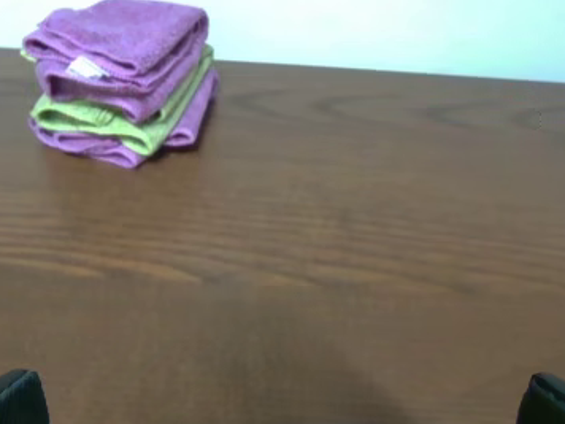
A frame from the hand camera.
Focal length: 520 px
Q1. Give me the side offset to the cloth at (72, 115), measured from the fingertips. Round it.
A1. Best guess: 16 cm to the left.

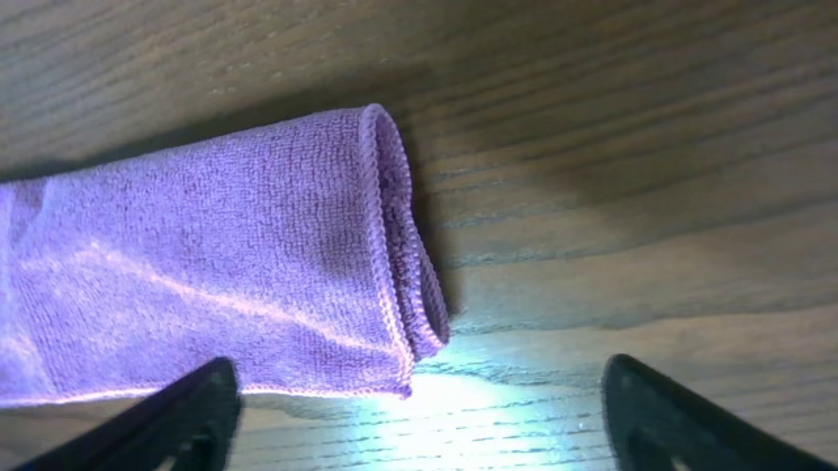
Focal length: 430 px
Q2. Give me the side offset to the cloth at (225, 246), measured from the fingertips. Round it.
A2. Best guess: 6 cm to the left.

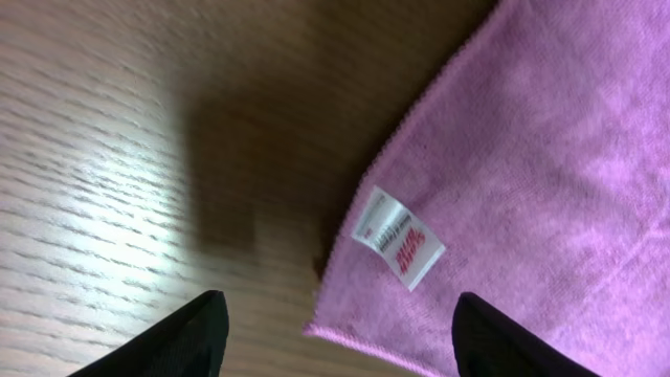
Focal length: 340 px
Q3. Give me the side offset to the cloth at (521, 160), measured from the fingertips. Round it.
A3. Best guess: 8 cm to the right.

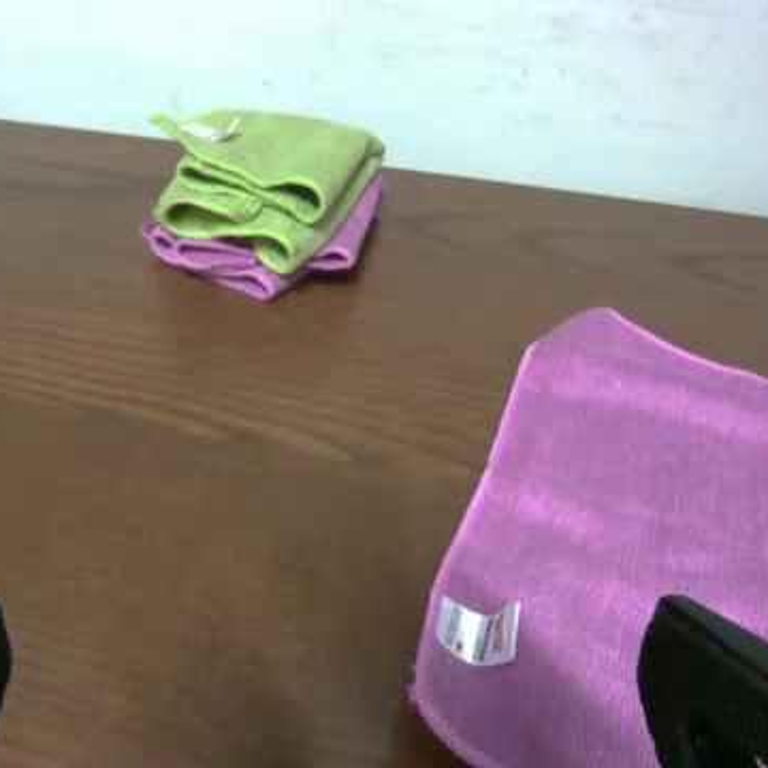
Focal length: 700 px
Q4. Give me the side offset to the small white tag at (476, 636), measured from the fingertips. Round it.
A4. Best guess: 6 cm to the right.

